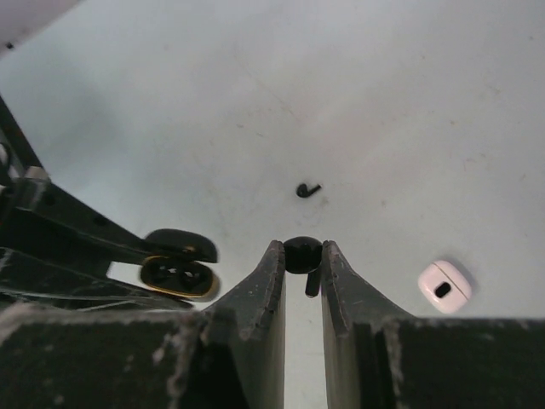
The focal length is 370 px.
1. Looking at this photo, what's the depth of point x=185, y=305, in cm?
About 25.6 cm.
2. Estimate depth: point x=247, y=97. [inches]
I'd say 19.7 in.
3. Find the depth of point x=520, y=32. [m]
The camera is 0.449 m from point x=520, y=32.
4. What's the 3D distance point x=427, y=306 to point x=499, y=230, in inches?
Looks like 4.8 in.
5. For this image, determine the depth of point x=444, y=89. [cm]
The camera is 45.0 cm from point x=444, y=89.
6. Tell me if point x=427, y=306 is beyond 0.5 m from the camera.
No
